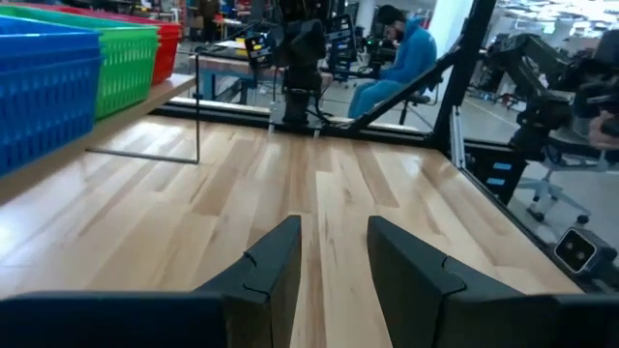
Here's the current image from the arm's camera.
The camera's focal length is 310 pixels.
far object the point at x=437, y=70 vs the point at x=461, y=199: point at x=437, y=70
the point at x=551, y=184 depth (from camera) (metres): 2.810
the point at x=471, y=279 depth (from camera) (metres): 0.063
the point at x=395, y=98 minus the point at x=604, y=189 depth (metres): -2.260
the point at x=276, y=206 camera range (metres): 0.454
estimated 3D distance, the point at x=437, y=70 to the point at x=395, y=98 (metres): 0.110
